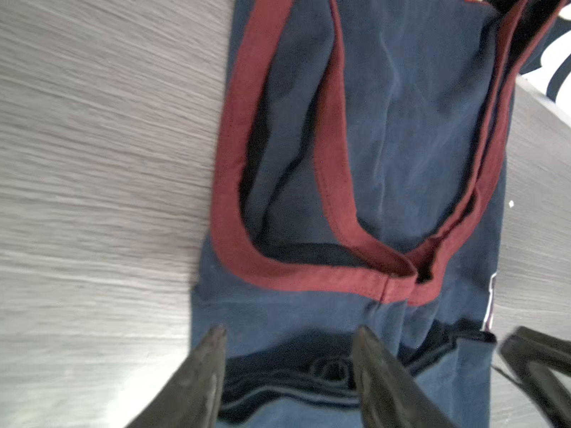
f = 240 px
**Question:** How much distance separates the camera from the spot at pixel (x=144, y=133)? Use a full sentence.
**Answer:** From where the picture was taken, the spot at pixel (x=144, y=133) is about 11 cm away.

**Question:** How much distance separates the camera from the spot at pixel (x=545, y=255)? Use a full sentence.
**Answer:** From where the picture was taken, the spot at pixel (x=545, y=255) is about 28 cm away.

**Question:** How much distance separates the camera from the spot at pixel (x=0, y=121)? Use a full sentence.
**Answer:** From where the picture was taken, the spot at pixel (x=0, y=121) is about 9 cm away.

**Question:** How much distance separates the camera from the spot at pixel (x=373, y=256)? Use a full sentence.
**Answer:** From where the picture was taken, the spot at pixel (x=373, y=256) is about 16 cm away.

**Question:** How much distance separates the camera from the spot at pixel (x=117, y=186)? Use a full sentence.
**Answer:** From where the picture was taken, the spot at pixel (x=117, y=186) is about 11 cm away.

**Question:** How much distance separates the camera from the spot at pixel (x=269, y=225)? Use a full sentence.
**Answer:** From where the picture was taken, the spot at pixel (x=269, y=225) is about 14 cm away.

